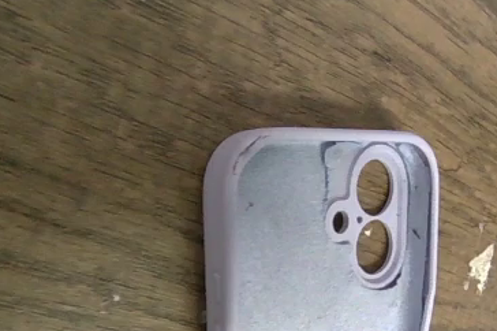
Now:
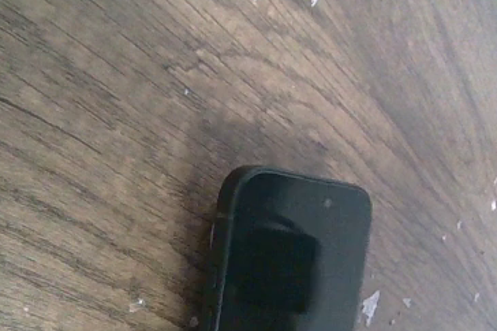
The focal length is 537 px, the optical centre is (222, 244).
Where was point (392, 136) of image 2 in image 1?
[492, 31]
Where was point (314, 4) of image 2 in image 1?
out of view
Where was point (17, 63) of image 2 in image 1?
out of view
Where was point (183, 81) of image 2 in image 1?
out of view
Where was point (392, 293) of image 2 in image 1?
out of view
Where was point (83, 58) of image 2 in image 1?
out of view
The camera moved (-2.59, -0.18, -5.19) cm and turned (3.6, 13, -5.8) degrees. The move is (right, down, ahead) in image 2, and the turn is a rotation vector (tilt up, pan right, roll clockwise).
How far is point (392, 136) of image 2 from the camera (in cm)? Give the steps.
Same point in image 1: (492, 31)
Lens distortion: small
Without the rotation = (492, 31) rotated by (-3.6, -13, 5.8) degrees = (365, 104)
Parallax in y = 104 − 136 = -32 px
Pixels from centre = 104 − 244 = -140 px
Depth = (focal length × move down − pixels from centre × move ahead) / parallax = (537 × (-0.18) − (-140) × (-5.19)) / (-32) = (-96.66 − 726.6) / (-32) = -823.26 / (-32) = 25.7 cm
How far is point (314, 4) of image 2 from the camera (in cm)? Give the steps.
Same point in image 1: out of view, so can't triangulate
Estimated depth ≈ 19.8 cm
